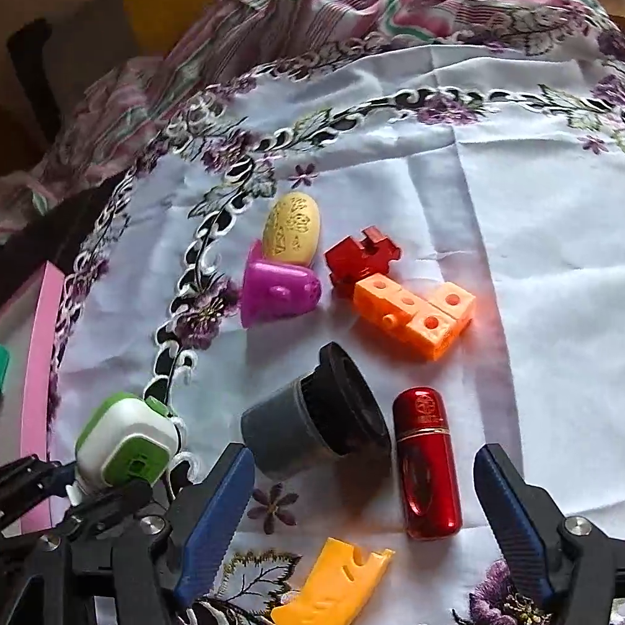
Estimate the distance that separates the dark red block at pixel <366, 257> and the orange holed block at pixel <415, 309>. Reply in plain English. The direct distance between the dark red block at pixel <366, 257> and the orange holed block at pixel <415, 309> works out to 4.7 centimetres.
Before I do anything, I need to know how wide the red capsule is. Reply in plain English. The width across the red capsule works out to 2.5 centimetres.
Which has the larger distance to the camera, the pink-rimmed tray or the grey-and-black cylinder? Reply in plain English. Between the pink-rimmed tray and the grey-and-black cylinder, the greater distance from the camera belongs to the pink-rimmed tray.
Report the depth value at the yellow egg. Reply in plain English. The z-distance from the camera to the yellow egg is 24.4 centimetres.
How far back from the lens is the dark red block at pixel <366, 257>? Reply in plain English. The depth at the dark red block at pixel <366, 257> is 22.1 centimetres.
